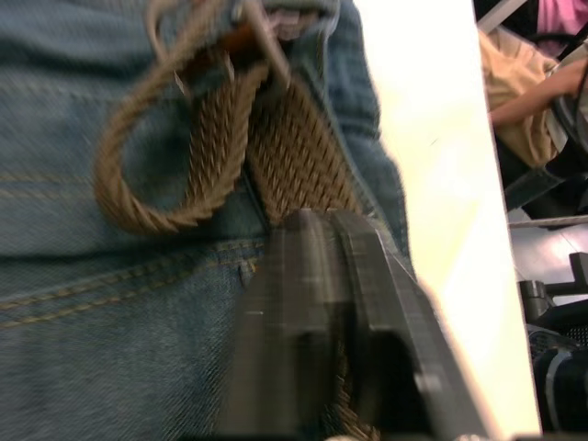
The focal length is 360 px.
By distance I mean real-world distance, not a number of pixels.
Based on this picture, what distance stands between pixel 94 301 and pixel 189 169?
1.80 inches

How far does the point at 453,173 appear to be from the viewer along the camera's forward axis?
22.1 cm

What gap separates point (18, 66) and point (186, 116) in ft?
0.190

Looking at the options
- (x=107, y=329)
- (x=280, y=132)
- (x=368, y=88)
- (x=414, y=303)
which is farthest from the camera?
(x=368, y=88)

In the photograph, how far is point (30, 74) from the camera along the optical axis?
0.383 feet

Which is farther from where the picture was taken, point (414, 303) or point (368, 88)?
point (368, 88)

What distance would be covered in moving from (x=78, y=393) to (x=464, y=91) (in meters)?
0.296

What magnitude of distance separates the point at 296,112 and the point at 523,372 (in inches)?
6.82

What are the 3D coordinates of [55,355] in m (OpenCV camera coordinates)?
(-0.054, 0.030, 0.080)

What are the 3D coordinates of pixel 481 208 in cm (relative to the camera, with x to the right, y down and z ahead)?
(11.6, -0.7, 21.9)

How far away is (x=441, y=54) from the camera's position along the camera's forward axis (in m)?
0.282

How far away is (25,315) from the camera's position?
0.082m

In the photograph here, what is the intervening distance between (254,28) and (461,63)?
257mm

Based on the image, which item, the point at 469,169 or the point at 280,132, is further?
the point at 469,169

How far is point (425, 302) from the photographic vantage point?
0.202 ft

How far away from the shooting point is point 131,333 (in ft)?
0.288

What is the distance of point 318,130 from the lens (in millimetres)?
114

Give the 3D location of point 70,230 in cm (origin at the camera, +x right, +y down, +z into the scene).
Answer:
(-5.8, 0.3, 9.3)

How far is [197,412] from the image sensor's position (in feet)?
0.278

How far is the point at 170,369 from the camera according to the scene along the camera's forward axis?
8.7cm

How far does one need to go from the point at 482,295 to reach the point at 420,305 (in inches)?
5.99

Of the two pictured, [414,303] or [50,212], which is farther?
[50,212]

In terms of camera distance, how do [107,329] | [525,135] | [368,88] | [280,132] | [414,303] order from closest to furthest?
[414,303]
[107,329]
[280,132]
[368,88]
[525,135]
